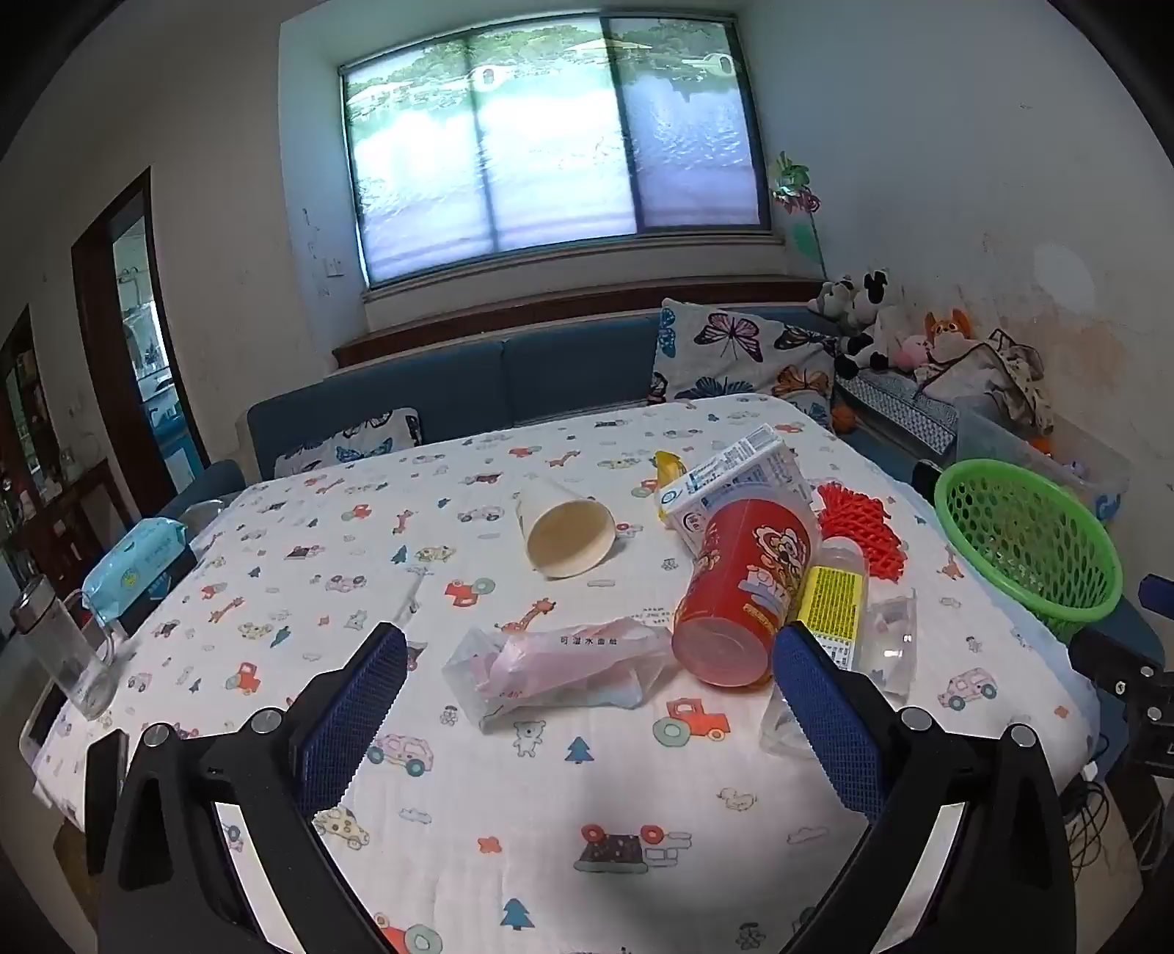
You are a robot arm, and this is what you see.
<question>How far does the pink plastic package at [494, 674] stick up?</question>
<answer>As it sits, the pink plastic package at [494, 674] is 6.8 centimeters tall.</answer>
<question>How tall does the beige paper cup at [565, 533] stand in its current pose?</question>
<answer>In this pose, the height of the beige paper cup at [565, 533] is 6.5 centimeters.</answer>
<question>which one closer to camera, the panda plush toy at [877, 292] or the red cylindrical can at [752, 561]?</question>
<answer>Of the panda plush toy at [877, 292] and the red cylindrical can at [752, 561], nearest the camera position is the red cylindrical can.</answer>
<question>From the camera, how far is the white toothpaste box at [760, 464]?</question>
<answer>The range from the camera to the white toothpaste box at [760, 464] is 31.3 centimeters.</answer>
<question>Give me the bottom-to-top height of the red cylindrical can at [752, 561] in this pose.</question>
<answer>In this pose, the height of the red cylindrical can at [752, 561] is 8.2 centimeters.</answer>
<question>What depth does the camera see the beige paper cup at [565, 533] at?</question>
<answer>Looking through the camera, the beige paper cup at [565, 533] is about 36.8 centimeters away.</answer>
